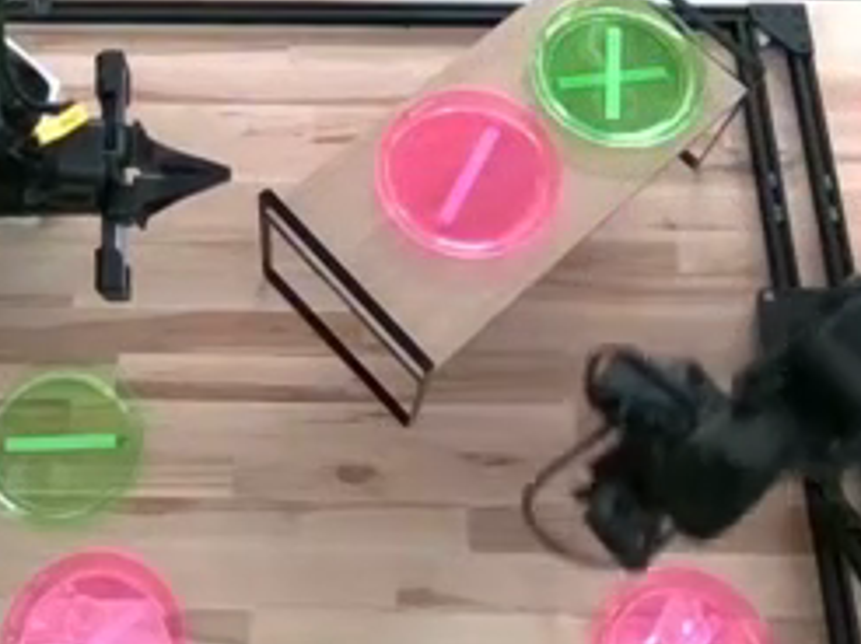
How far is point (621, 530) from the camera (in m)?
0.746
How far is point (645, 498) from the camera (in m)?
0.777
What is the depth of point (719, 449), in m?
0.669
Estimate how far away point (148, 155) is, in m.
0.816
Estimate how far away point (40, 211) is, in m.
0.816
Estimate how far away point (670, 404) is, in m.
0.781
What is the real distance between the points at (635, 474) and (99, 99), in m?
0.472
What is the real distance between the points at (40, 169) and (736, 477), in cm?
50.4
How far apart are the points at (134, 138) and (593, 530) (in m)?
0.420
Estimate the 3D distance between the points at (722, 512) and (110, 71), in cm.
50.6
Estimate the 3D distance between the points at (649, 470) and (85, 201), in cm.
44.4
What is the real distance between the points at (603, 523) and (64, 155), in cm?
43.7
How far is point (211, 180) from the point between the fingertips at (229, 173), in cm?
1.6
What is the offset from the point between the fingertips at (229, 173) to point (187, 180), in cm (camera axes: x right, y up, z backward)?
-3.0, -0.5, 1.3
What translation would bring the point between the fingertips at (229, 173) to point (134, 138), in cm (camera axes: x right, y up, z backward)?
-6.7, 2.5, 2.7
